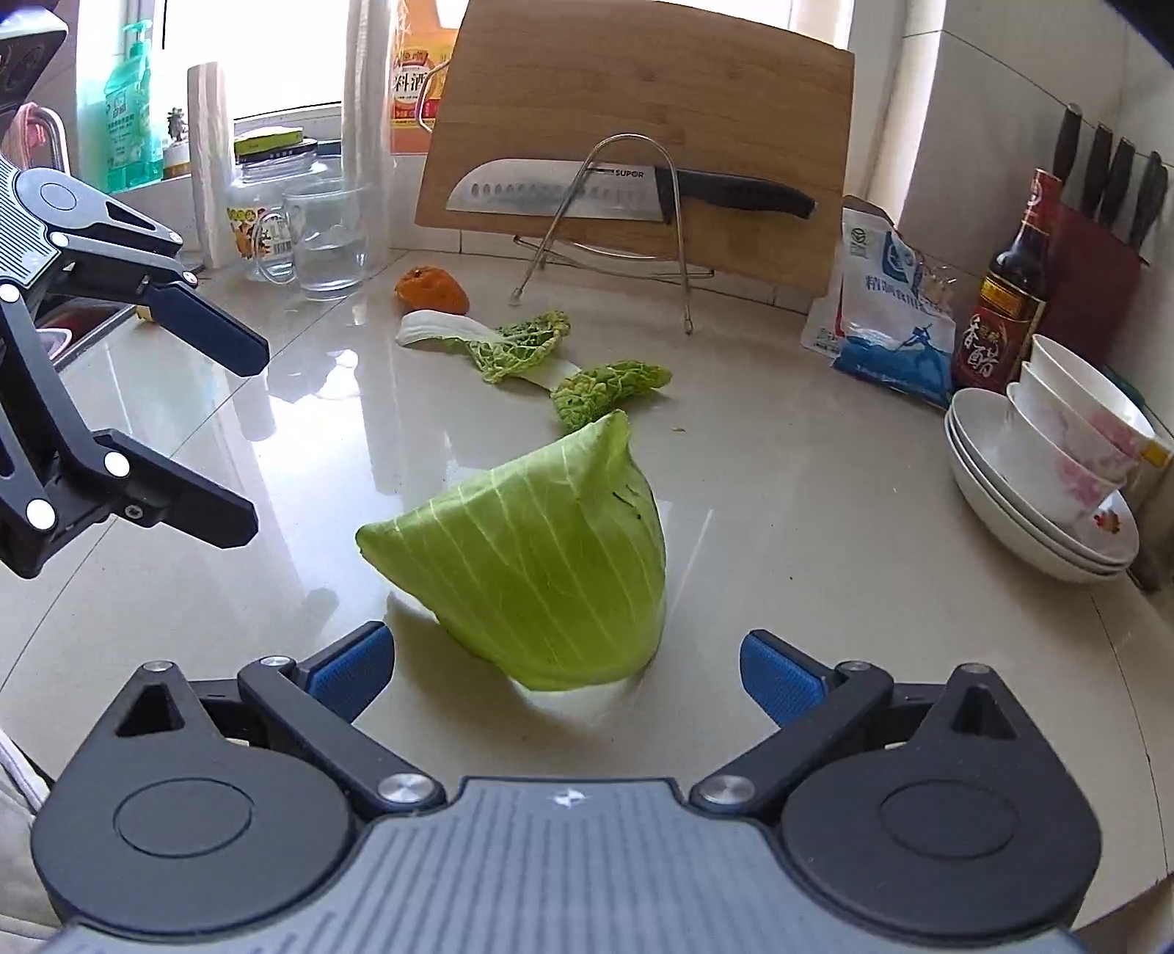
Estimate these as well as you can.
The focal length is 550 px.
[request] How wide does the cabbage leaf seen at (535, 565) measure? Round it. Tell me briefly.
[reply] Just about 8 cm.
[request] What's the as-the-crow-flies distance from the knife rack seen at (678, 201) to the cabbage leaf seen at (535, 565)? Round it. Tell me briefly.
[reply] My estimate is 35 cm.
